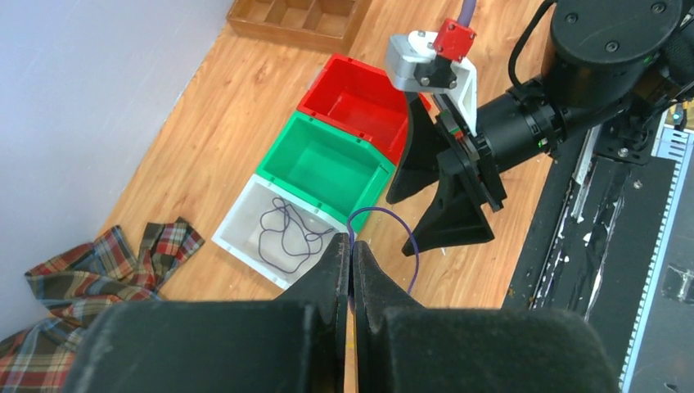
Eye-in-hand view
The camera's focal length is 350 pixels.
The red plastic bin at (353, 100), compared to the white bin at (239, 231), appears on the right side in the image.
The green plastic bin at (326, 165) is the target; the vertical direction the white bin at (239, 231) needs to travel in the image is up.
